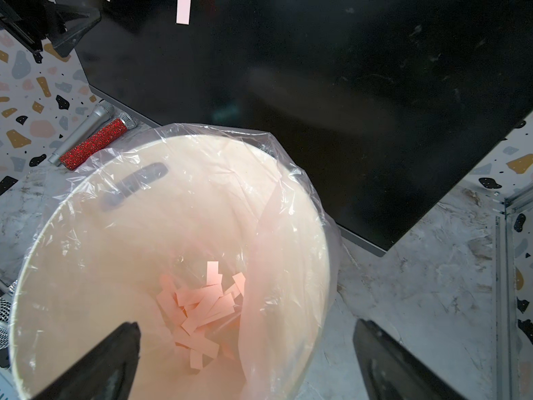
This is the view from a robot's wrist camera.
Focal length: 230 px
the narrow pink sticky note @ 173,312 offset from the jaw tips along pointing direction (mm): 172
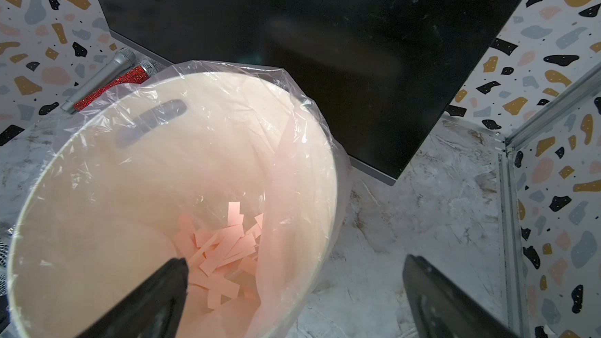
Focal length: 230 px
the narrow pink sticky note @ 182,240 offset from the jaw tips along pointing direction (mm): 171
